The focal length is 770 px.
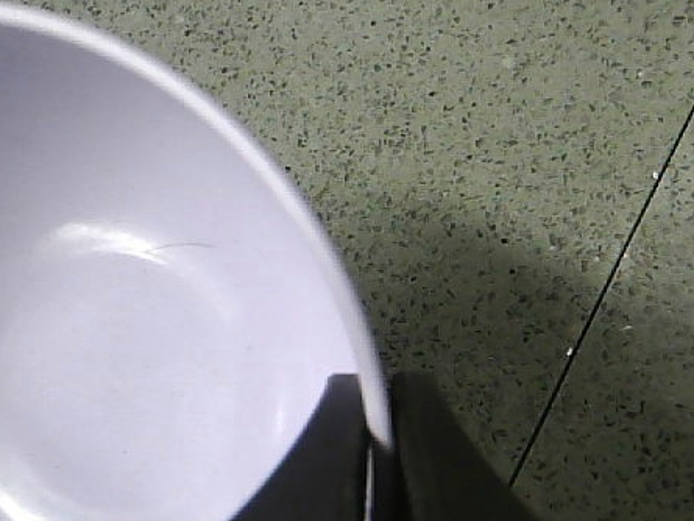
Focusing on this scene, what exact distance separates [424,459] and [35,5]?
309mm

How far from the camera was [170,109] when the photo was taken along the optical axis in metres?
0.12

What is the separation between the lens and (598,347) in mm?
235

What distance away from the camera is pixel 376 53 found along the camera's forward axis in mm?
281

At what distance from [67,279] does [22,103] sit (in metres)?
0.04

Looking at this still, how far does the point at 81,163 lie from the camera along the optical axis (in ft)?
0.47

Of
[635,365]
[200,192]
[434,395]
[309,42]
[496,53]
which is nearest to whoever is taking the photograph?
[434,395]

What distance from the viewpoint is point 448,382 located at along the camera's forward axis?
0.806 feet

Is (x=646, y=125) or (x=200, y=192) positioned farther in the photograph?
(x=646, y=125)

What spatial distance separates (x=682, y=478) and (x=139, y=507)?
0.15m

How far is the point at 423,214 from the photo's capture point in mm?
261

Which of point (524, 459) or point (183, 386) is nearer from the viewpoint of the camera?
point (183, 386)

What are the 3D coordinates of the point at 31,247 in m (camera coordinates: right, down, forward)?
(-0.062, -0.003, 0.157)

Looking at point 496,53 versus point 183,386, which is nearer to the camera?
point 183,386

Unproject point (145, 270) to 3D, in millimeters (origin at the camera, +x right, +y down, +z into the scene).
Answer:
(-40, 2, 156)

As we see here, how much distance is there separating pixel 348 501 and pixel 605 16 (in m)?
0.23

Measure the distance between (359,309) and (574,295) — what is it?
146 mm

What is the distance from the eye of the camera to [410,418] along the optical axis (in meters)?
0.10

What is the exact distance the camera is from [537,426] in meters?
0.24

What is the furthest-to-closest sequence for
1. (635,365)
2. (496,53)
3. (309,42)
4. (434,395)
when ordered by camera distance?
(309,42)
(496,53)
(635,365)
(434,395)

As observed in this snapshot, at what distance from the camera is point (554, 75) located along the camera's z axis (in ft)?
0.85

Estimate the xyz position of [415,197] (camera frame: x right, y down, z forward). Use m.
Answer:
(0.023, -0.022, 0.264)

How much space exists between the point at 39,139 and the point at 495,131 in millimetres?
162
